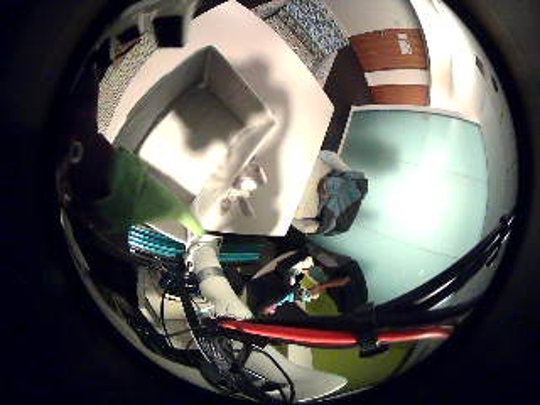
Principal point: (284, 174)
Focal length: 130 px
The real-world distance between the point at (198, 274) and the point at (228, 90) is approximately five hundred thirty millimetres.
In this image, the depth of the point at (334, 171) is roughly one thousand four hundred ninety-five millimetres.
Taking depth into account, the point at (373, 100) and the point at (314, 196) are four thousand nine hundred twenty-one millimetres apart.
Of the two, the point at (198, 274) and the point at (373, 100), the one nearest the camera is the point at (198, 274).
